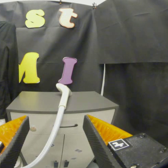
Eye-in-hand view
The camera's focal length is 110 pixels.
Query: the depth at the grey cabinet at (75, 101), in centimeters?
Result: 57.4 centimeters
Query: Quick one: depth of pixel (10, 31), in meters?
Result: 0.425 meters
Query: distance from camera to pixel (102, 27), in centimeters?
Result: 95.8 centimeters
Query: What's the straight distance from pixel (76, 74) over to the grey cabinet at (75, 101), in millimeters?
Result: 598 millimeters
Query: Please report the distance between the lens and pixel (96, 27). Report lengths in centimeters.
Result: 104.3 centimeters
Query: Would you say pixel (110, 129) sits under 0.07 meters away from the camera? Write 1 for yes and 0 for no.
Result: 0
